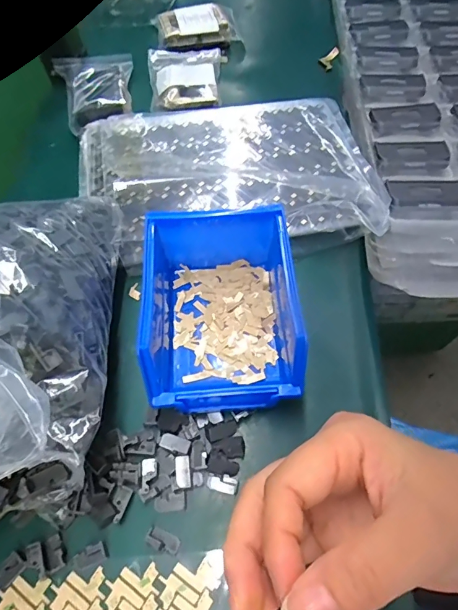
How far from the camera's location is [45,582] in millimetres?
263

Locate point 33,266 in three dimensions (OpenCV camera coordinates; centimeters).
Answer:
(-12.2, -2.4, 25.9)

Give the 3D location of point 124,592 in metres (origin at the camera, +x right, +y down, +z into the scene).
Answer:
(-0.065, 0.179, 0.259)

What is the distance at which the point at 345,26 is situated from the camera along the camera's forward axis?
558 millimetres

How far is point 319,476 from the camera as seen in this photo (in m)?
0.156

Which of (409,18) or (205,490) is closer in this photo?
(205,490)

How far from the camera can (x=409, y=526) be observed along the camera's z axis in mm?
133

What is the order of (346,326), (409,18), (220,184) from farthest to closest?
(409,18), (220,184), (346,326)

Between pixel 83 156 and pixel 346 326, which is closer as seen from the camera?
pixel 346 326

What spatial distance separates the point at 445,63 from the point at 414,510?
57.7 centimetres

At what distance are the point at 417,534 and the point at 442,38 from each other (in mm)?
649

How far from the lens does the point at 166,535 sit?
27.3 cm

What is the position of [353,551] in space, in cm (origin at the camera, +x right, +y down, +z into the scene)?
(3.9, 7.8, 13.1)

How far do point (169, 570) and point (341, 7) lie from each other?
70.3 centimetres

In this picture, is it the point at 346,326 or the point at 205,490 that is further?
the point at 346,326

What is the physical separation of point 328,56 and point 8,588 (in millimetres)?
630

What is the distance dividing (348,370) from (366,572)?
0.671ft

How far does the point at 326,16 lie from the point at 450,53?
0.588 ft

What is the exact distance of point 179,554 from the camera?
269 millimetres

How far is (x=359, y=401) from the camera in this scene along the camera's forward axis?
1.025 feet

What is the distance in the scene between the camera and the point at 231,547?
15.7 cm

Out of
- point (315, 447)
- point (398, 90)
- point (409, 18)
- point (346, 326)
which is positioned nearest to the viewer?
point (315, 447)

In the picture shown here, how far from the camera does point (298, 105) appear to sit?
1.517ft
